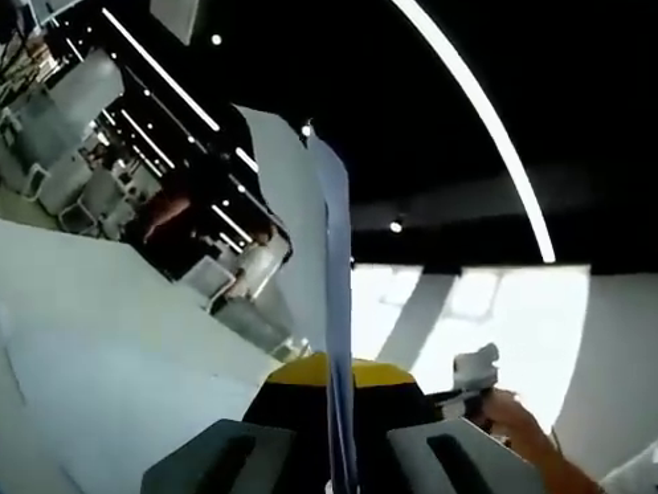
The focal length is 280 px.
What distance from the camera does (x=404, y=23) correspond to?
158.1cm

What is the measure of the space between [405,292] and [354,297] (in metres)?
1.065

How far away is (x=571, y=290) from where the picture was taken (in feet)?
6.519

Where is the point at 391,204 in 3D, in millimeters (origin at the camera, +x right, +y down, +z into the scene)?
(805, -542, 3519)

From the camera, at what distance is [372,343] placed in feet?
11.914

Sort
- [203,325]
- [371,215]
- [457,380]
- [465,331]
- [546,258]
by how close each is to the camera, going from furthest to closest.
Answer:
[371,215] > [465,331] > [546,258] > [203,325] > [457,380]

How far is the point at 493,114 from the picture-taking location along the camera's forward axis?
143.3 centimetres

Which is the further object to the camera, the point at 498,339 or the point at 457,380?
the point at 498,339

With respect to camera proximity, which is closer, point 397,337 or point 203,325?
point 203,325

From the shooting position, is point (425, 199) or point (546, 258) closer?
point (546, 258)

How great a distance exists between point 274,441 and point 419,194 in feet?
10.727

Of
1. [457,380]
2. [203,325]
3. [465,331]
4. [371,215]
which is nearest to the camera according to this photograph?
[457,380]

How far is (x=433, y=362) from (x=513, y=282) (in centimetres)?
127.4

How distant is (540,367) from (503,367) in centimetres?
39.5

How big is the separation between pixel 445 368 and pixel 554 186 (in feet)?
6.989

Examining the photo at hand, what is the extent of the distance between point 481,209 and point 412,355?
185.1cm

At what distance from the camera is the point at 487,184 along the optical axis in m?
2.417

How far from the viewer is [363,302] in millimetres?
4451

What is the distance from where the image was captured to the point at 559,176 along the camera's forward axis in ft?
5.816

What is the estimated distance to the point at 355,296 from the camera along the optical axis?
4.736m

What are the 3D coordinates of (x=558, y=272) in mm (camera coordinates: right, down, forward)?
(2445, 326, 2244)

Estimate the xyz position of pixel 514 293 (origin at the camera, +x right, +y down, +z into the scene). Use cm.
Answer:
(204.1, 55.2, 257.6)

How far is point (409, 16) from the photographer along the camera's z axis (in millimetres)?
1193
